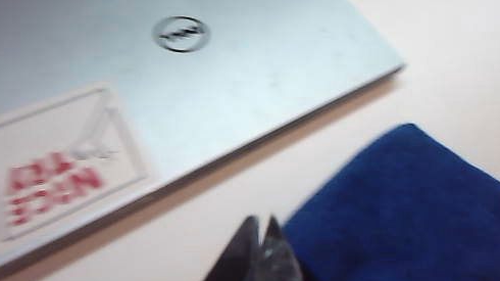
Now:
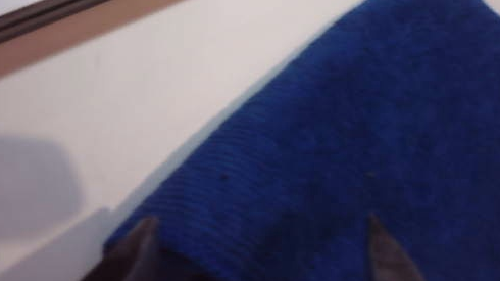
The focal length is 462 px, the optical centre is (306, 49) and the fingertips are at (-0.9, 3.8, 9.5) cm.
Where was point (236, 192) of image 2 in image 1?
[310, 229]
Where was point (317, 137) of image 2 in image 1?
[348, 210]
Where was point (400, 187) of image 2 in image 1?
[395, 240]
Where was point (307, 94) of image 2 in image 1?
[341, 190]
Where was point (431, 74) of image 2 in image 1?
[407, 179]
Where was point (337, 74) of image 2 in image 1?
[356, 180]
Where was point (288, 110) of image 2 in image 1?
[332, 197]
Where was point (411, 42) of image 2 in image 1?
[394, 163]
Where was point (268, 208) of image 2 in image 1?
[325, 238]
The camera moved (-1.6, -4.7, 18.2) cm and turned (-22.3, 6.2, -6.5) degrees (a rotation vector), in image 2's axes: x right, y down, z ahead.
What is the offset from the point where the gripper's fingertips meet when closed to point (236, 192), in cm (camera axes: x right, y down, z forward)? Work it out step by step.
In image 1: (310, 229)
Lens distortion: small
Without the rotation = (310, 229) rotated by (22.3, -6.2, 6.5) degrees = (251, 38)
Parallax in y = 38 - 192 = -154 px
Pixels from centre = 38 - 49 = -11 px
Depth = (focal length * move down - pixels from centre * move ahead) / parallax = (462 * (-4.7) - (-11) * 18.2) / (-154) = (-2171.4 - (-200.2)) / (-154) = -1971.2 / (-154) = 12.8 cm
Right of the camera = (x - centre x) * depth / focal length = (236 - 306) * 12.8 / 462 = -1.9 cm
Down from the camera = (y - centre y) * depth / focal length = (192 - 49) * 12.8 / 462 = 4.0 cm
From the fingertips = (right, down, depth) - fingertips = (-1.9, 4.0, 12.8) - (-0.9, 3.8, 9.5) = (-1.0, 0.2, 3.3) cm
Between the fingers? no
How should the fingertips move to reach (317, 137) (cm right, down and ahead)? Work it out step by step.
In image 1: (348, 210)
Lens distortion: small
Without the rotation = (348, 210) rotated by (22.3, -6.2, 6.5) degrees = (289, 25)
Parallax in y = 25 - 137 = -112 px
Pixels from centre = 25 - 49 = -24 px
Depth = (focal length * move down - pixels from centre * move ahead) / parallax = (462 * (-4.7) - (-24) * 18.2) / (-112) = (-2171.4 - (-436.8)) / (-112) = -1734.6 / (-112) = 15.5 cm
Right of the camera = (x - centre x) * depth / focal length = (317 - 306) * 15.5 / 462 = 0.4 cm
Down from the camera = (y - centre y) * depth / focal length = (137 - 49) * 15.5 / 462 = 3.0 cm
From the fingertips = (right, down, depth) - fingertips = (0.4, 3.0, 15.5) - (-0.9, 3.8, 9.5) = (1.3, -0.8, 6.0) cm
Between the fingers? no
